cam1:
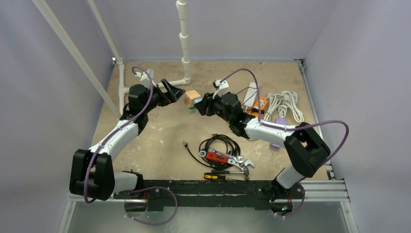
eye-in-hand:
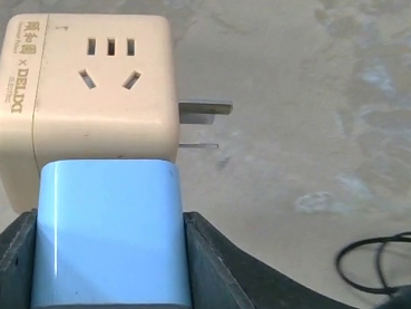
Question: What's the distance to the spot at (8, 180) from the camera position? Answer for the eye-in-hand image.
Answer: 5.7 in

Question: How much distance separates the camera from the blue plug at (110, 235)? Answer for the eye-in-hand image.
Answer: 5.0 in

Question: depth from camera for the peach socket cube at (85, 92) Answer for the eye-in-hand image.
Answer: 5.5 in

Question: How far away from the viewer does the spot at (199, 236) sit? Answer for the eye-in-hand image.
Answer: 4.8 in

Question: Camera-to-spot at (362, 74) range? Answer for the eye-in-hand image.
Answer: 12.7 in

